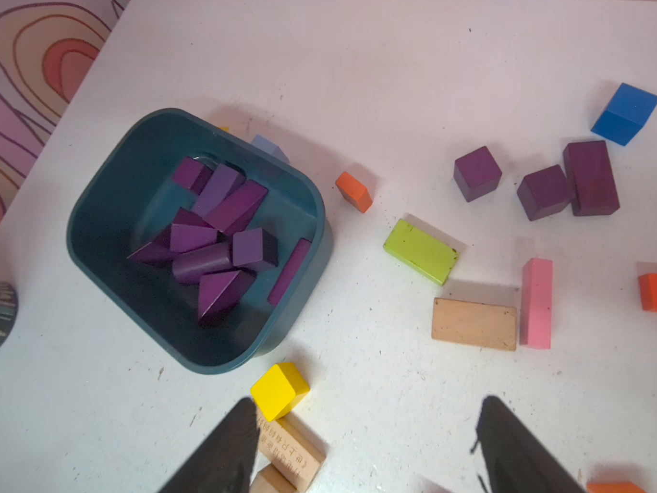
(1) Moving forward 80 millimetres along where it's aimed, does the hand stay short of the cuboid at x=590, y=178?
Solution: yes
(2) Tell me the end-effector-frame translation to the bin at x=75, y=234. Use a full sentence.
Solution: It's 28.1 centimetres left, 5.2 centimetres down and 21.0 centimetres forward in the gripper's frame.
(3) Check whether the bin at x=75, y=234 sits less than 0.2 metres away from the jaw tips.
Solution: no
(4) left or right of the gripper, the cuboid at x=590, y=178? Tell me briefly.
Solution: Measured against the claw, the cuboid at x=590, y=178 lies right.
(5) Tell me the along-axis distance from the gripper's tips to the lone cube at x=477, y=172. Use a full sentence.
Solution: The forward distance from the fingertips along the tool axis to the lone cube at x=477, y=172 is 21.1 centimetres.
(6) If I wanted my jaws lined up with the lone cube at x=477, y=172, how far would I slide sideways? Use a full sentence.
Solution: With respect to the gripper tips, the lateral displacement of the lone cube at x=477, y=172 is 9.4 centimetres right.
